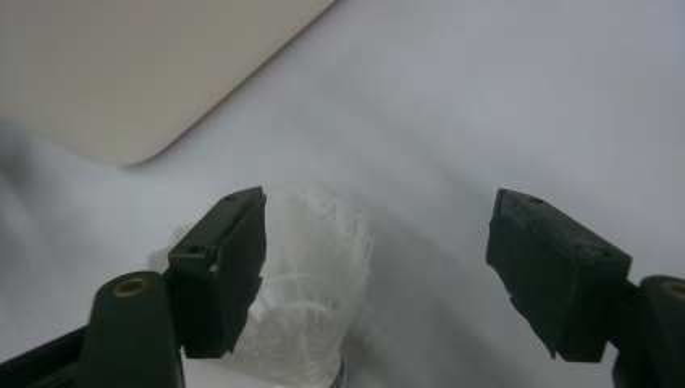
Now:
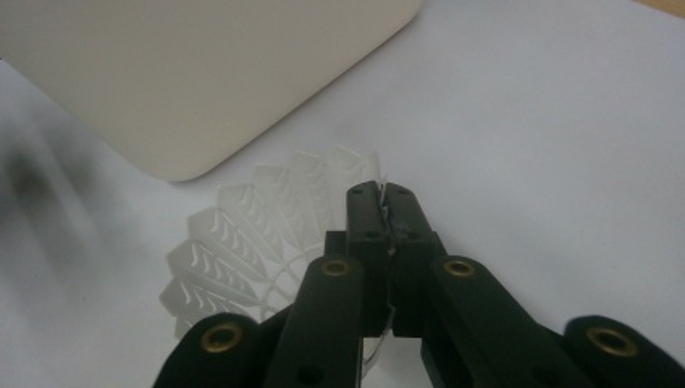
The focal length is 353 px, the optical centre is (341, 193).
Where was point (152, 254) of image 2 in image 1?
[105, 252]
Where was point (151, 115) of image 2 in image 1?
[62, 82]
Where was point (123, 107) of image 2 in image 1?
[16, 72]
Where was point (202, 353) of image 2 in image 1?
on the gripper
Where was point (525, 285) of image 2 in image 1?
hidden
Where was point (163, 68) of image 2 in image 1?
[60, 14]
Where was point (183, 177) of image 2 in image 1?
[130, 158]
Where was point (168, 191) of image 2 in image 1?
[119, 176]
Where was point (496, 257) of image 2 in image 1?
hidden
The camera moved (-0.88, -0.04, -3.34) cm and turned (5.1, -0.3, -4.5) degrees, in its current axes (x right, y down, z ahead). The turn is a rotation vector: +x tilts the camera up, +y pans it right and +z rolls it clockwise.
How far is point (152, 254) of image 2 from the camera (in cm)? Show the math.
Match in image 1: (105, 252)
Lens distortion: small
Corrected for the turn = (105, 252) rotated by (-5.1, 0.3, 4.5) degrees = (99, 266)
Parallax in x = 99 − 152 = -53 px
Pixels from centre = 99 − 341 = -242 px
Depth = (focal length × move right − pixels from centre × move ahead) / parallax = (353 × (-0.88) − (-242) × (-3.34)) / (-53) = (-310.64 − 808.28) / (-53) = -1118.92 / (-53) = 21.1 cm
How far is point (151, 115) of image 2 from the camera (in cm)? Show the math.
Match in image 1: (62, 82)
Lens distortion: small
Corrected for the turn = (62, 82) rotated by (-5.1, 0.3, 4.5) degrees = (80, 95)
Parallax in x = 80 − 151 = -71 px
Pixels from centre = 80 − 341 = -261 px
Depth = (focal length × move right − pixels from centre × move ahead) / parallax = (353 × (-0.88) − (-261) × (-3.34)) / (-71) = (-310.64 − 871.74) / (-71) = -1182.38 / (-71) = 16.7 cm
